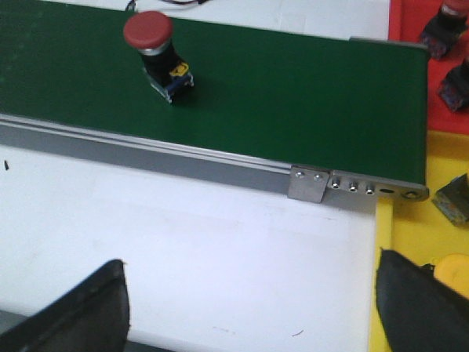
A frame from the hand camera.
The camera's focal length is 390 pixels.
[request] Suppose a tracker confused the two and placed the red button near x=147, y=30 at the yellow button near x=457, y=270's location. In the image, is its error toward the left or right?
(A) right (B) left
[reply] (A) right
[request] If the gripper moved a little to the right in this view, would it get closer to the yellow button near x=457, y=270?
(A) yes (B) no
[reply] (A) yes
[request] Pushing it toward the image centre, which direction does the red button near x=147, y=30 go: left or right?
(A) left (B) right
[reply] (B) right
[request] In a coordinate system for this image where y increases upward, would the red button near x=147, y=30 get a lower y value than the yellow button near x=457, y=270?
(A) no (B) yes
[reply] (A) no
